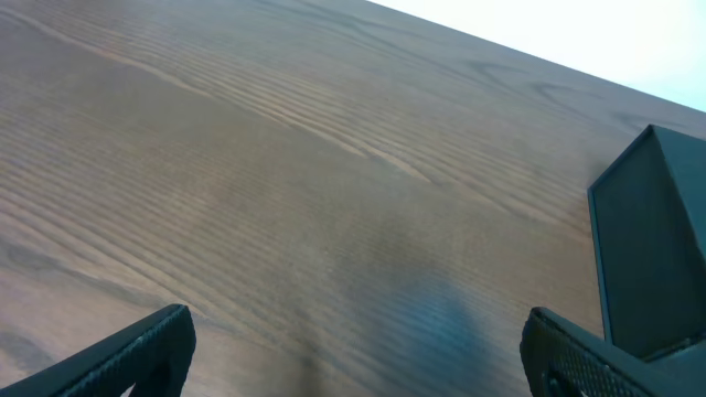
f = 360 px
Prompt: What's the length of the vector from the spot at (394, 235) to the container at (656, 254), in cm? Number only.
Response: 17.5

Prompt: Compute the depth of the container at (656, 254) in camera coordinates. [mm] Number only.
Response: 235

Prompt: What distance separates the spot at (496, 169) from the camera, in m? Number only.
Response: 0.345

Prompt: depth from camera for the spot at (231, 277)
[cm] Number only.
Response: 23.2

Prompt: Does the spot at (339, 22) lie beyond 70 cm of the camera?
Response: nope

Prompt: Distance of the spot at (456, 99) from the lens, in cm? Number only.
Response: 41.6

